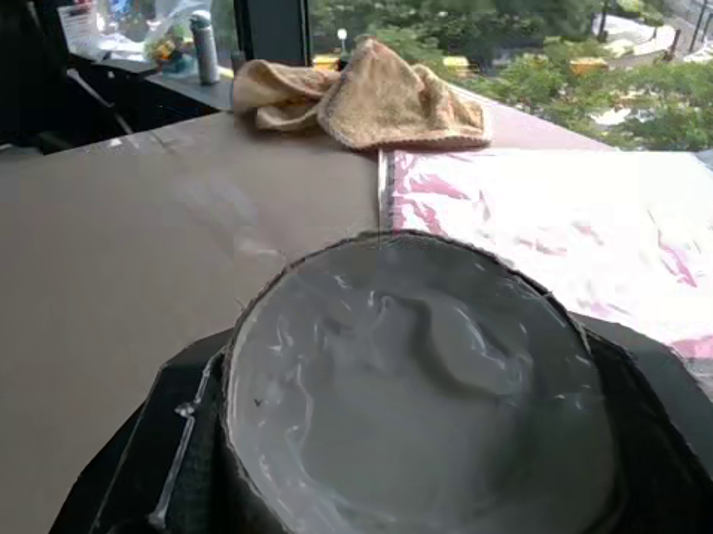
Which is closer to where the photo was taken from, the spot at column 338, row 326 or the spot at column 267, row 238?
the spot at column 338, row 326

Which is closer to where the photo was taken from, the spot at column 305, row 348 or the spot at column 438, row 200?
the spot at column 305, row 348

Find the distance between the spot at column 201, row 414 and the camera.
7.1 cm

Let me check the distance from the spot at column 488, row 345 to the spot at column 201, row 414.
3.8 cm

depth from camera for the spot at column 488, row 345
7.9 cm

